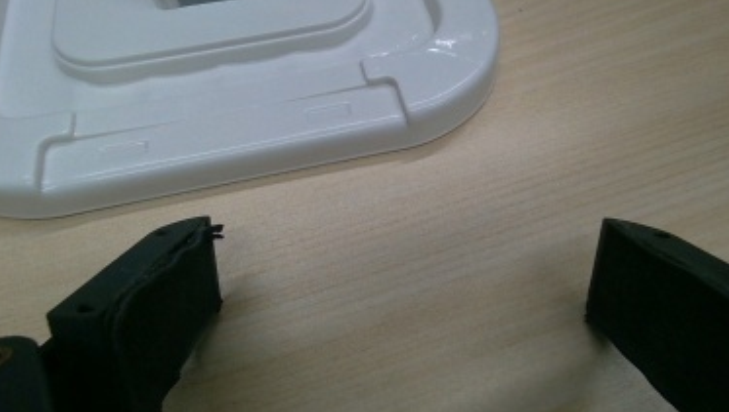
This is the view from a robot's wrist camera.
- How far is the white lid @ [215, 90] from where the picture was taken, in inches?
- about 4.9 inches
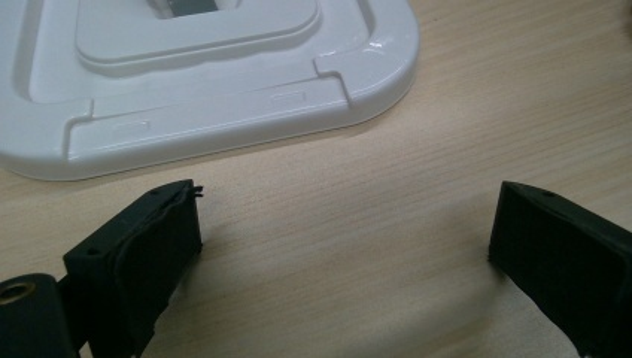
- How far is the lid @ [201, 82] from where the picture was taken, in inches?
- about 4.8 inches
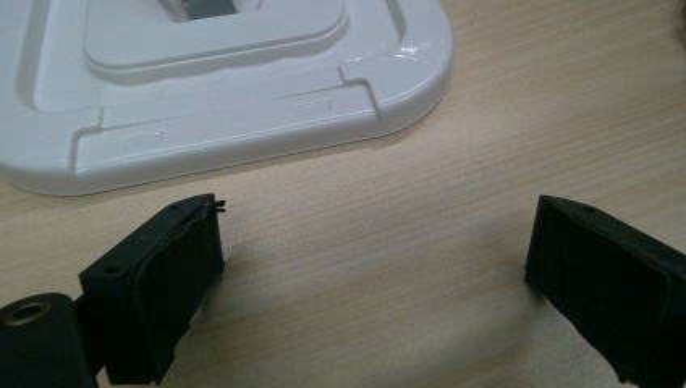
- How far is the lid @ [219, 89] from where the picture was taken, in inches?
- about 4.9 inches
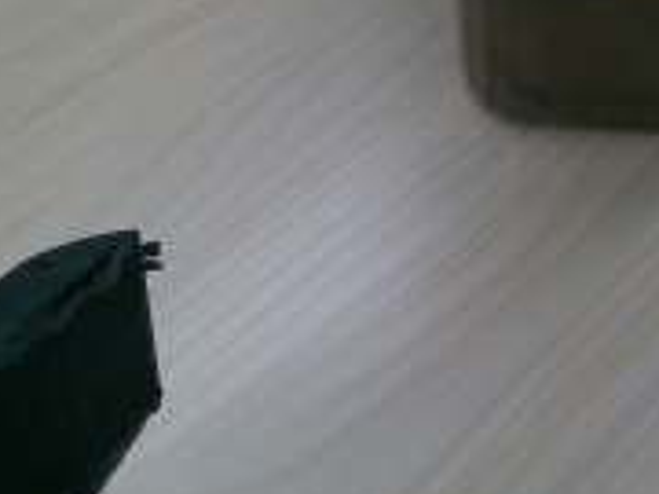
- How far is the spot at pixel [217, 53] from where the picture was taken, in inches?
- about 12.0 inches
